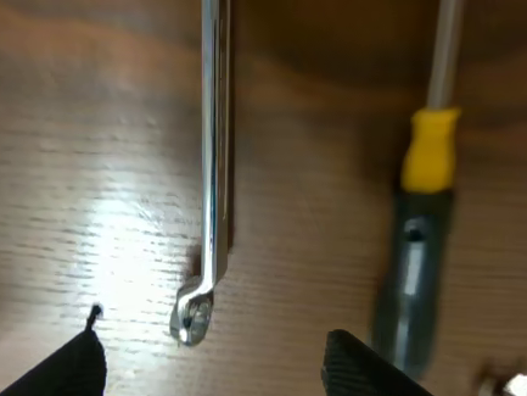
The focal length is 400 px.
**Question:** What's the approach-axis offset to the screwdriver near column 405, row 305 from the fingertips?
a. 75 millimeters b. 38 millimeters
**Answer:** b

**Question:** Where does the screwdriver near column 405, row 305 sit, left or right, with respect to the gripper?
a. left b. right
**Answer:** b

